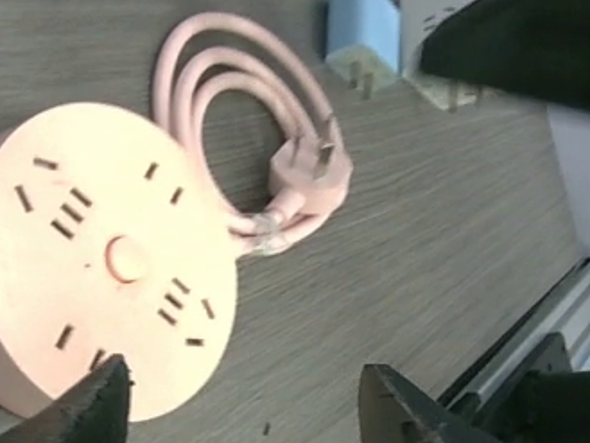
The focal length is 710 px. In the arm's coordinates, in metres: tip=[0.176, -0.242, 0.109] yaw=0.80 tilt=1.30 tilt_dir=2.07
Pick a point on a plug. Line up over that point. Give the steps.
Plug: at (361, 51)
Spot straight below the gripper: (9, 411)
Gap right in the image ≈ 0.163 m
Gap up in the image ≈ 0.201 m
Image right, in the arm's axes = (cos(yaw), sin(yaw)) = (cos(0.80), sin(0.80)) = (0.697, 0.717)
Image up, in the arm's axes = (-sin(yaw), cos(yaw)) = (-0.717, 0.697)
Move = gap right × image right + gap up × image up = 0.163 × (0.697, 0.717) + 0.201 × (-0.717, 0.697) = (-0.031, 0.257) m
New position = tip + move = (0.176, -0.242) + (-0.031, 0.257) = (0.145, 0.015) m
Distance to move = √((-0.031)² + 0.257²) = 0.259 m
Lined up to begin with (within 0.02 m)? 0.259 ≥ 0.02, so no
